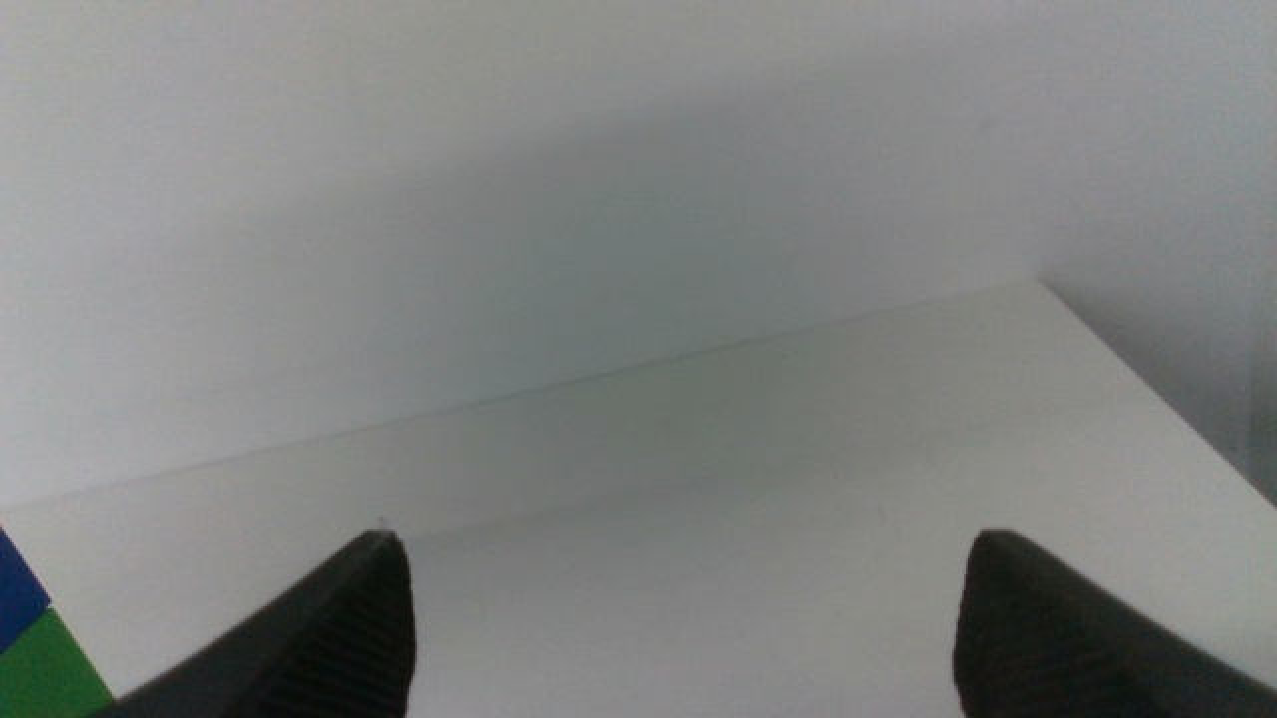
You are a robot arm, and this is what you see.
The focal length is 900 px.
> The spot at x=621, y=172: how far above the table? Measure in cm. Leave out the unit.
14.5
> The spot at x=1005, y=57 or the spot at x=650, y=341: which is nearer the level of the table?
spot at x=650, y=341
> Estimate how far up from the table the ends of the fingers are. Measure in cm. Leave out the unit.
19.8
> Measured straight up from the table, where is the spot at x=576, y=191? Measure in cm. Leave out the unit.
13.9
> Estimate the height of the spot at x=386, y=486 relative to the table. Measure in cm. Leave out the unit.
0.0
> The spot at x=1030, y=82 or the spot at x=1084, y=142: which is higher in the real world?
spot at x=1030, y=82
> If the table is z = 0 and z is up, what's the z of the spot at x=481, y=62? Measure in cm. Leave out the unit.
23.5
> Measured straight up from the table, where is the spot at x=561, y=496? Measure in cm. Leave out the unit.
0.0
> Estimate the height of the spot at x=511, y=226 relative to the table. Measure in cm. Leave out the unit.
12.4
